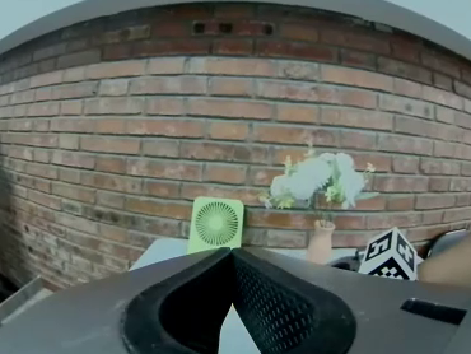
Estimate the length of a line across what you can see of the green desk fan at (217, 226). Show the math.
True size: about 13.1 cm
Edges: (191, 224), (242, 229)
Apparent size = sqrt((242 - 191)^2 + (229 - 224)^2) = 51 px
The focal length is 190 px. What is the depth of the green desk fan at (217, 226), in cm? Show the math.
Depth = focal length * true size / apparent size = 190 * 13.1 / 51 = 48.8 cm
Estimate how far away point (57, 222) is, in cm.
58.7
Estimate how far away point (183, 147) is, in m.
0.52
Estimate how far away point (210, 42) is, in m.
0.49
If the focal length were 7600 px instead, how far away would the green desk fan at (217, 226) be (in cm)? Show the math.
Depth = focal length * true size / apparent size = 7600 * 13.1 / 51 = 1952.2 cm
